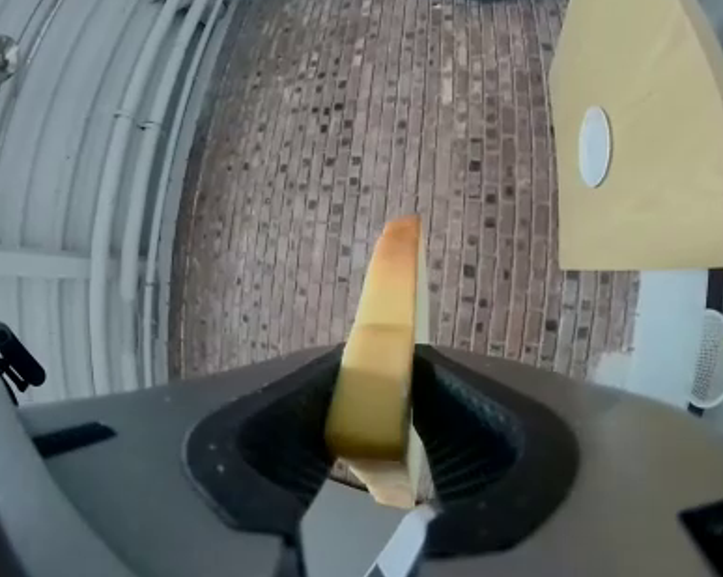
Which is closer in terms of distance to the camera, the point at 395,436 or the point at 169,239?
the point at 395,436

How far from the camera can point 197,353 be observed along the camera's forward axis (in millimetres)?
1540

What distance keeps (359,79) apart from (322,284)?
936 millimetres

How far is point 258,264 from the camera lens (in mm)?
1306

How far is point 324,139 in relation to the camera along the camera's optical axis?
112.5cm

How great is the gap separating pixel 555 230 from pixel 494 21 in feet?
3.100

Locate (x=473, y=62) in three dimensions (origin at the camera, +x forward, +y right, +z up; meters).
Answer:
(0.849, 0.458, 0.895)

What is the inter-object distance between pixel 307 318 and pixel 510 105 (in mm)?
1204

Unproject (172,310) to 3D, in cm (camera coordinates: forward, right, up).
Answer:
(160.2, -114.6, -18.1)

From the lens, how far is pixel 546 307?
0.889 meters

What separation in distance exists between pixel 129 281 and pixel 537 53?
7.345 ft

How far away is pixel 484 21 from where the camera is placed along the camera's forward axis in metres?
0.794

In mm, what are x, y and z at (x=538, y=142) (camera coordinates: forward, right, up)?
(818, 652, 502)

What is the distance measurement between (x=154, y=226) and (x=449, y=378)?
5.891 ft

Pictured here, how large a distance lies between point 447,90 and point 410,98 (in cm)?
15.9

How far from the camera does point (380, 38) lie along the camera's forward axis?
97.2cm

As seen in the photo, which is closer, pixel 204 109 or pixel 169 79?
pixel 169 79

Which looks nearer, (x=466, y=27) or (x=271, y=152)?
(x=466, y=27)

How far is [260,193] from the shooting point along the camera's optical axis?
1.273m

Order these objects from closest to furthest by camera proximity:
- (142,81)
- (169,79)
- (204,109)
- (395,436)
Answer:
(395,436) < (142,81) < (169,79) < (204,109)

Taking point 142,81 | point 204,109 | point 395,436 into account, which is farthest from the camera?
point 204,109

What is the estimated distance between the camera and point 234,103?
1308 millimetres

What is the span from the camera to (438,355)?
0.100 metres
